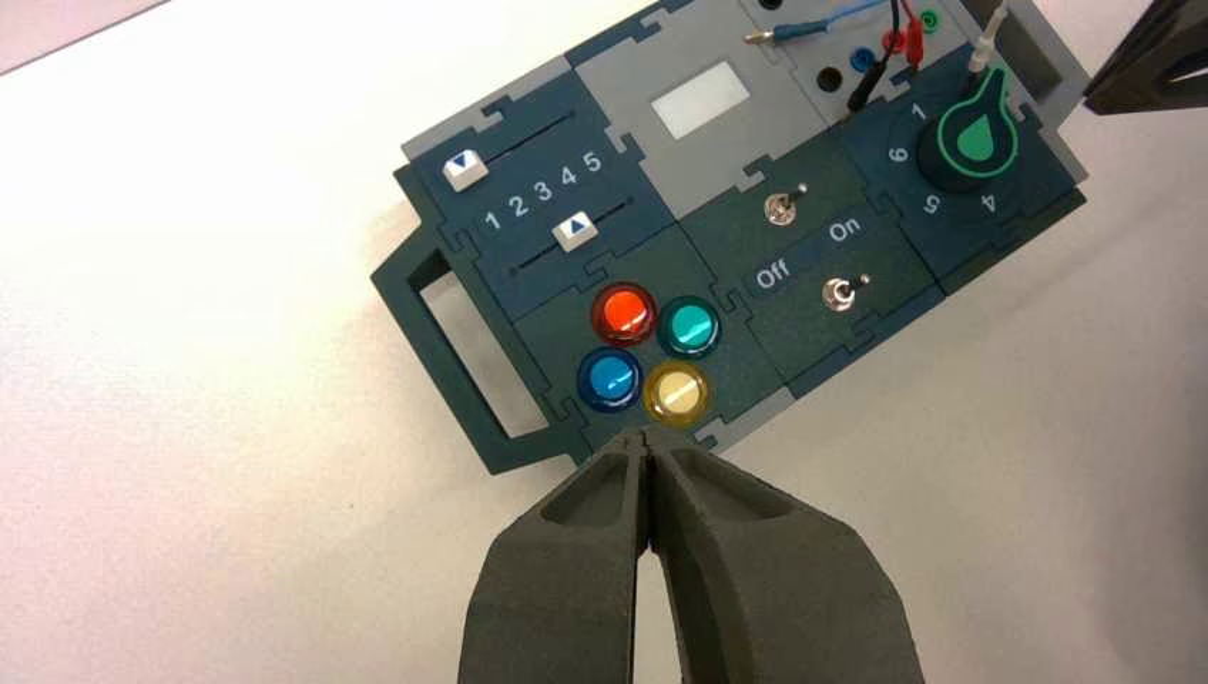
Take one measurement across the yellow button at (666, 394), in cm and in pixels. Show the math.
Actual size ≈ 3.2 cm
Edge pixels: (643, 394), (708, 394)
Size in pixels = 708 - 643 = 65 px
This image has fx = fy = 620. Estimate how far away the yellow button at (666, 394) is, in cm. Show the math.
Distance = focal length * actual size / size in pixels = 620 * 3.2 / 65 = 30.5 cm
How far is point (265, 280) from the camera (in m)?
0.385
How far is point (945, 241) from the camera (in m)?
0.322
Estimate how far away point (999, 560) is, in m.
0.390
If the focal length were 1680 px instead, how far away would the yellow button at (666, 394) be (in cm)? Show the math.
Distance = focal length * actual size / size in pixels = 1680 * 3.2 / 65 = 82.7 cm
